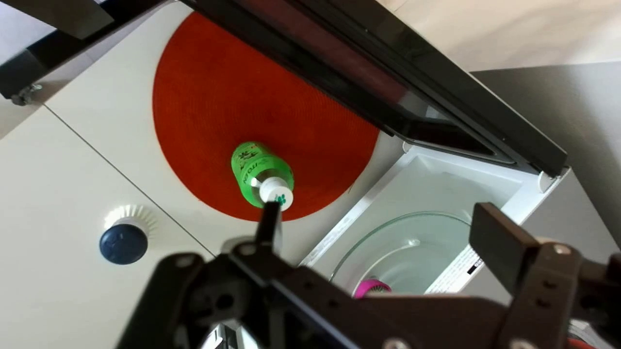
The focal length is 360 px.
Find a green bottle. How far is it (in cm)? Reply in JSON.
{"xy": [264, 175], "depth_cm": 40.7}
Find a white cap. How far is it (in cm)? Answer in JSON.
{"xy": [274, 192], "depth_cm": 38.5}
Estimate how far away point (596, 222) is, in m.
0.408
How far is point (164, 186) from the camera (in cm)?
54.4
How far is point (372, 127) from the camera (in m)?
0.619
